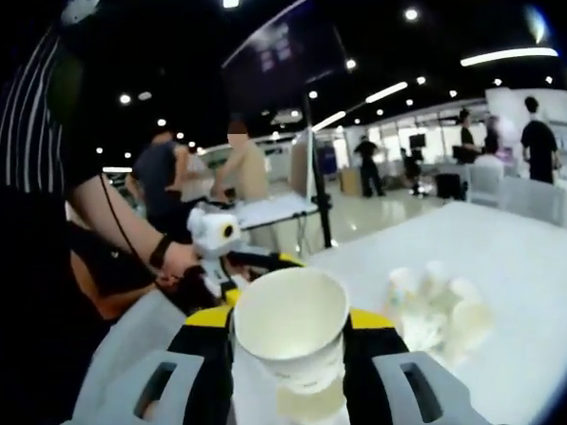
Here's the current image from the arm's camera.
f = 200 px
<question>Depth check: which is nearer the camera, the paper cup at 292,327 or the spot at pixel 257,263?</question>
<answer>The paper cup at 292,327.</answer>
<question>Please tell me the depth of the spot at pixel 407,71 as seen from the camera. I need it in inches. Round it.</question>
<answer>110 inches.</answer>
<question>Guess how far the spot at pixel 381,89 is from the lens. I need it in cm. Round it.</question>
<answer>366 centimetres.</answer>
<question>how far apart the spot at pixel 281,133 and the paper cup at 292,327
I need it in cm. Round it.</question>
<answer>598 centimetres.</answer>
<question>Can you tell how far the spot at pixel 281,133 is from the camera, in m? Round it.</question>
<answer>5.59 metres.</answer>
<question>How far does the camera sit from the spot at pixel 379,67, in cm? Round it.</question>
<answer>288 centimetres.</answer>
